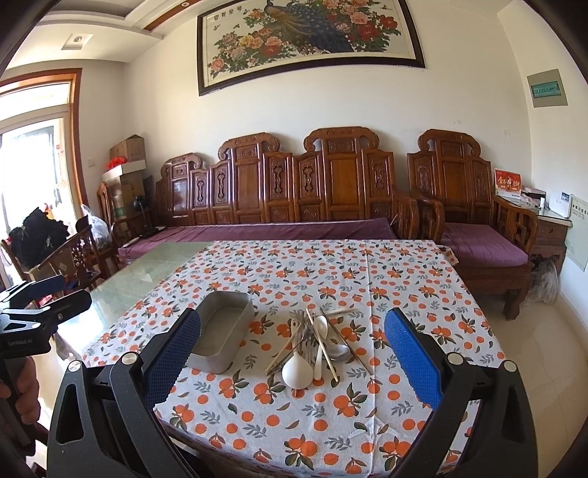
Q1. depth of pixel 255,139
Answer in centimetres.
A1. 155.2cm

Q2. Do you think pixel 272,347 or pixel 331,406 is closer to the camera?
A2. pixel 331,406

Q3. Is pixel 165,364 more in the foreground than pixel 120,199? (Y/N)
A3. Y

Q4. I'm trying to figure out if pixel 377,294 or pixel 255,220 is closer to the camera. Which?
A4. pixel 377,294

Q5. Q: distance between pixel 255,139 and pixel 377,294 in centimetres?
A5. 145.7cm

